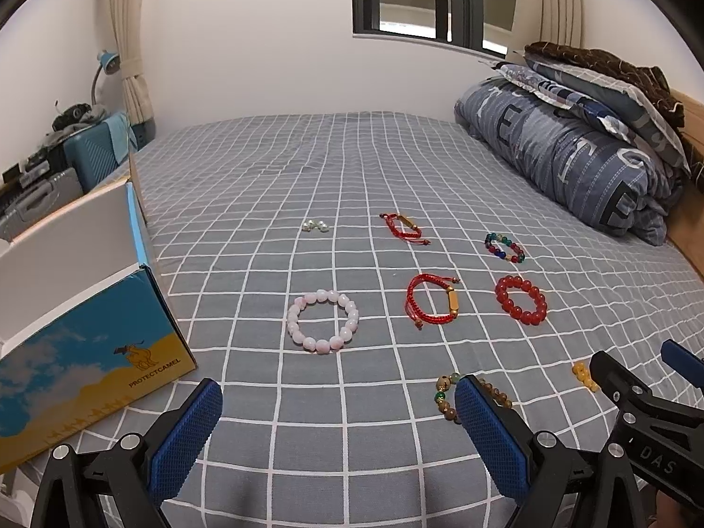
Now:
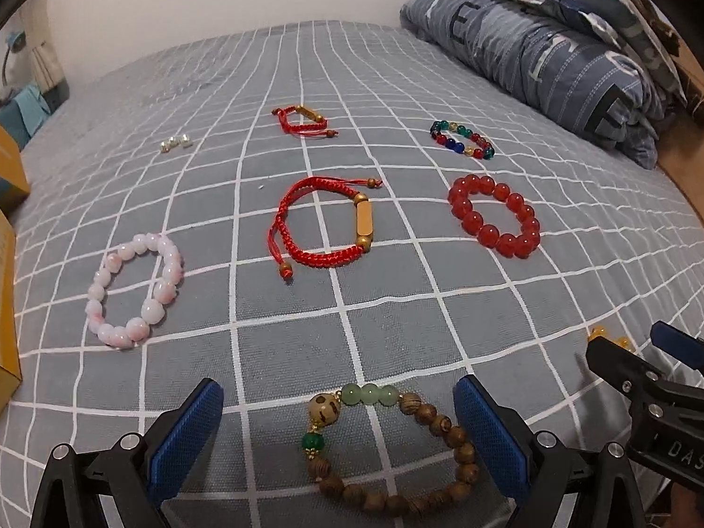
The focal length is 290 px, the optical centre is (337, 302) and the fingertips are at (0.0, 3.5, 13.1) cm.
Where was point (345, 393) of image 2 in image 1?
[453, 377]
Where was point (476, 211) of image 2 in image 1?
[510, 298]
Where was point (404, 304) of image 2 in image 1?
[474, 343]
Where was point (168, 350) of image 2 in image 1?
[357, 355]
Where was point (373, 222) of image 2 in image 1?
[458, 303]
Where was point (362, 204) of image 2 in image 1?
[451, 292]
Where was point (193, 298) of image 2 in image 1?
[367, 330]
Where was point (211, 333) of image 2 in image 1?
[382, 348]
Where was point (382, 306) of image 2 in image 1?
[464, 343]
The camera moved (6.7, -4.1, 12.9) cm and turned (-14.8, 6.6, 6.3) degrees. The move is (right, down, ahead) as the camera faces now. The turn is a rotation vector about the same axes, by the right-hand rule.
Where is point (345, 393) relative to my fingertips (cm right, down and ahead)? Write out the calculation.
Match in image 1: (453, 377)
Lens distortion: small
With the camera's turn undone = (453, 377) rotated by (14.8, -6.6, -6.3) degrees = (416, 289)
Shift in y = 289 - 393 = -104 px
Pixels from centre = 289 - 302 = -13 px
Depth = (focal length · move down - pixels from centre · move ahead) / shift = (290 · (-4.1) - (-13) · 12.9) / (-104) = (-1189 - (-167.7)) / (-104) = -1021.3 / (-104) = 9.8 cm
Right of the camera = (x - centre x) · depth / focal length = (345 - 337) · 9.8 / 290 = 0.3 cm
Down from the camera = (y - centre y) · depth / focal length = (393 - 302) · 9.8 / 290 = 3.1 cm
Offset = (right, down, depth) - fingertips = (0.3, 3.1, 9.8) - (0.0, 3.5, 13.1) = (0.3, -0.4, -3.3) cm
Would closing now pinch that exact spot? maybe
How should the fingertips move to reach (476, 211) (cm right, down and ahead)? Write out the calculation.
Match in image 1: (510, 298)
Lens distortion: too large to triangulate
Estimated depth ≈ 16.2 cm
Right of the camera ≈ 8.8 cm
Down from the camera ≈ -5.7 cm
Offset = (right, down, depth) - fingertips = (8.8, -5.7, 16.2) - (0.0, 3.5, 13.1) = (8.8, -9.2, 3.1) cm
Would closing now pinch that exact spot? no
